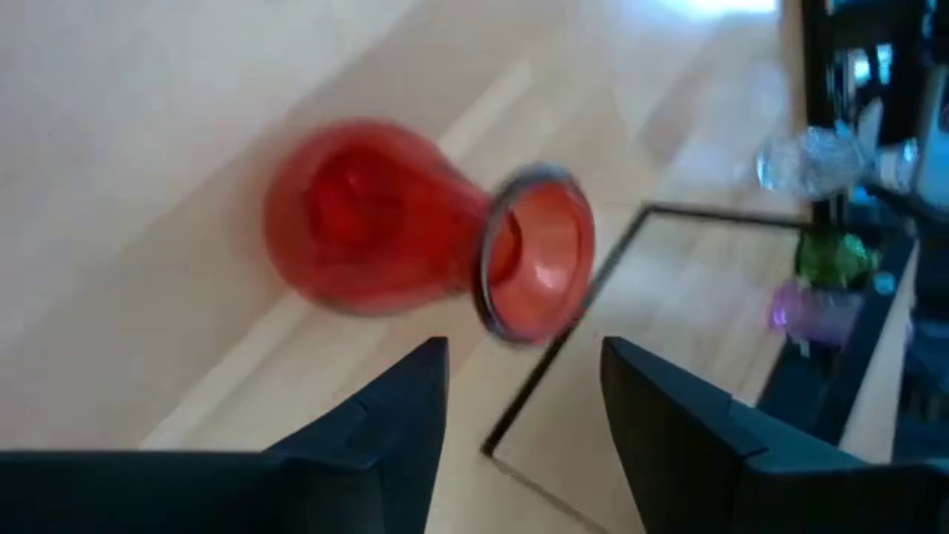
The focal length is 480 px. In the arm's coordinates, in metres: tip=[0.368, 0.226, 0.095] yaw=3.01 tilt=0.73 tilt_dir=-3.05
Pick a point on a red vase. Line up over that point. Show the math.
Red vase: at (401, 236)
Spot straight below the gripper: (505, 349)
Error right in the picture ≈ -0.003 m
Error up in the picture ≈ 0.023 m
Picture right, in the arm's axes = (cos(yaw), sin(yaw)) = (cos(3.01), sin(3.01)) = (-0.991, 0.131)
Picture up, in the arm's axes = (-sin(yaw), cos(yaw)) = (-0.131, -0.991)
Move = error right × picture right + error up × picture up = -0.003 × (-0.991, 0.131) + 0.023 × (-0.131, -0.991) = (0.000, -0.023) m
Goal = tip + move = (0.368, 0.226) + (0.000, -0.023) = (0.368, 0.203) m
Distance to move = √(0.000² + (-0.023)²) = 0.023 m
Lined up to begin with (within 0.02 m)? 0.023 ≥ 0.02, so no
